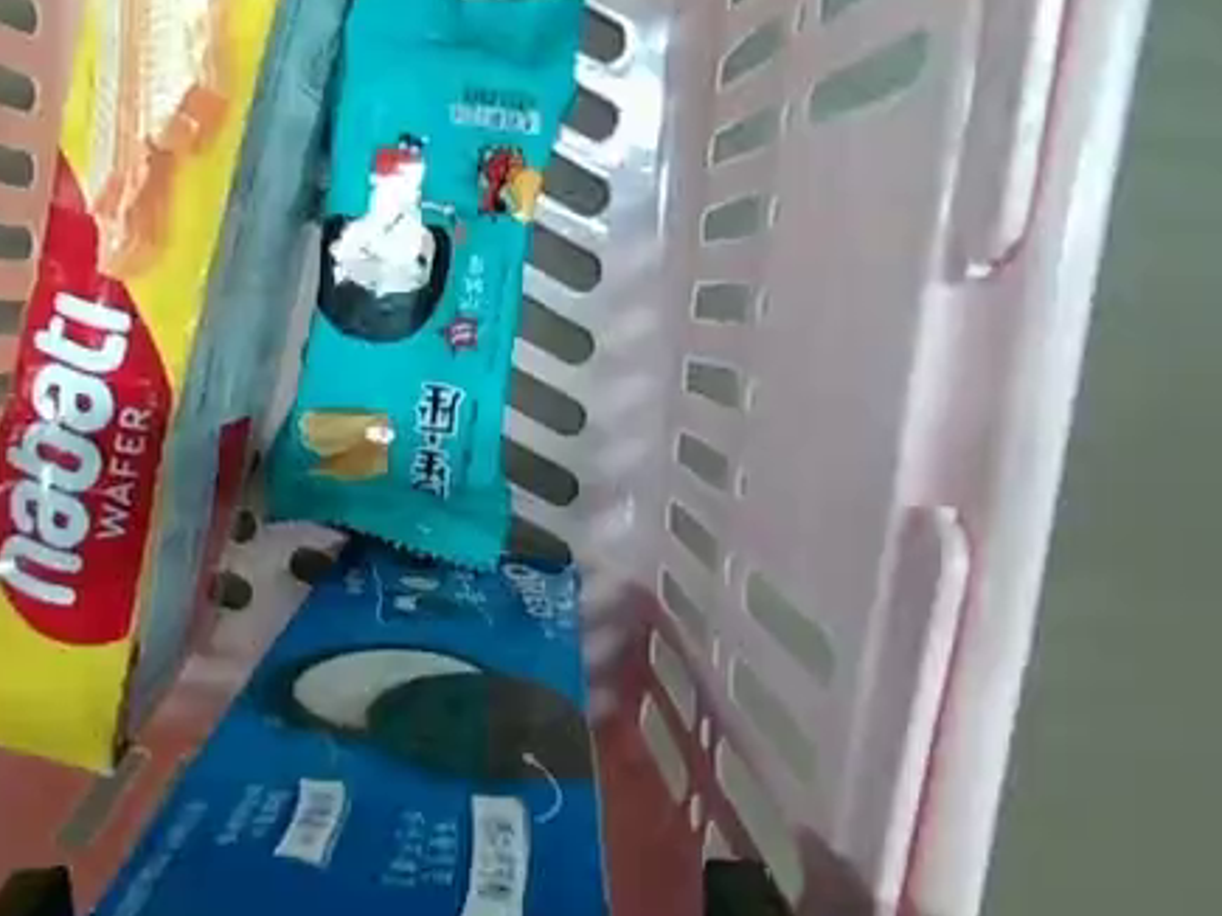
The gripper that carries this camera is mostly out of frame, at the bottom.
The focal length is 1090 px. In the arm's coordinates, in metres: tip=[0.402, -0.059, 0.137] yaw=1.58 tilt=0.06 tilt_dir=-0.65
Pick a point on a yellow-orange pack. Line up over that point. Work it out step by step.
Yellow-orange pack: at (130, 347)
Where the gripper would land: (399, 871)
Error right in the image ~ -0.046 m
Error up in the image ~ 0.074 m
Image right, in the arm's axes = (cos(yaw), sin(yaw)) = (cos(1.58), sin(1.58)) = (-0.009, 1.000)
Image up, in the arm's axes = (-sin(yaw), cos(yaw)) = (-1.000, -0.009)
Move = error right * image right + error up * image up = -0.046 * (-0.009, 1.000) + 0.074 * (-1.000, -0.009) = (-0.074, -0.047) m
Target = tip + move = (0.402, -0.059) + (-0.074, -0.047) = (0.328, -0.106) m
Length of the move = sqrt((-0.074)**2 + (-0.047)**2) = 0.088 m
Lined up to begin with (within 0.02 m)? 0.088 >= 0.02, so no
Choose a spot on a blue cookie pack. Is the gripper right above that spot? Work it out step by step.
Blue cookie pack: at (358, 880)
Where the gripper would land: (399, 871)
Error right in the image ~ -0.002 m
Error up in the image ~ 0.013 m
Image right, in the arm's axes = (cos(yaw), sin(yaw)) = (cos(1.58), sin(1.58)) = (-0.009, 1.000)
Image up, in the arm's axes = (-sin(yaw), cos(yaw)) = (-1.000, -0.009)
Move = error right * image right + error up * image up = -0.002 * (-0.009, 1.000) + 0.013 * (-1.000, -0.009) = (-0.013, -0.002) m
Target = tip + move = (0.402, -0.059) + (-0.013, -0.002) = (0.389, -0.061) m
Length of the move = sqrt((-0.013)**2 + (-0.002)**2) = 0.013 m
Lined up (within 0.02 m)? 0.013 < 0.02, so yes
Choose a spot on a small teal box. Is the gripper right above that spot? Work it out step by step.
Small teal box: at (419, 259)
Where the gripper would land: (399, 871)
Error right in the image ~ -0.003 m
Error up in the image ~ 0.090 m
Image right, in the arm's axes = (cos(yaw), sin(yaw)) = (cos(1.58), sin(1.58)) = (-0.009, 1.000)
Image up, in the arm's axes = (-sin(yaw), cos(yaw)) = (-1.000, -0.009)
Move = error right * image right + error up * image up = -0.003 * (-0.009, 1.000) + 0.090 * (-1.000, -0.009) = (-0.090, -0.004) m
Target = tip + move = (0.402, -0.059) + (-0.090, -0.004) = (0.312, -0.063) m
Length of the move = sqrt((-0.090)**2 + (-0.004)**2) = 0.090 m
Lined up (within 0.02 m)? 0.090 >= 0.02, so no
